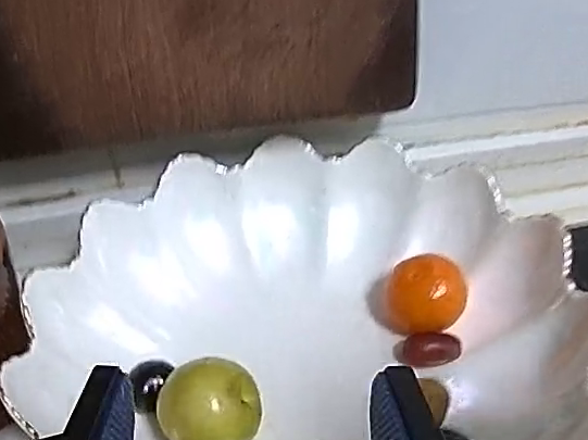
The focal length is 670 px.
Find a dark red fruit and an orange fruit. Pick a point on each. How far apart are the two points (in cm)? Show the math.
Dark red fruit: pixel (429, 349), depth ≈ 33.1 cm
Orange fruit: pixel (426, 290), depth ≈ 33.9 cm
Difference in the image plane ≈ 3.0 cm
Depth difference = 33.9 - 33.1 = 0.8 cm
Total distance = √(difference in the image plane² + depth difference²) = √(3.0² + 0.8²) = 3.1 cm
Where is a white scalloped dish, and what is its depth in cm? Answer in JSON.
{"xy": [314, 214], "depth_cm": 41.0}
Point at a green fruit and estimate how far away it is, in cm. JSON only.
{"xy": [208, 405], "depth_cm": 28.6}
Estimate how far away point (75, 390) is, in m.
0.313
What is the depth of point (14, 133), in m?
0.365
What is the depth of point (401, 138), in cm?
43.5
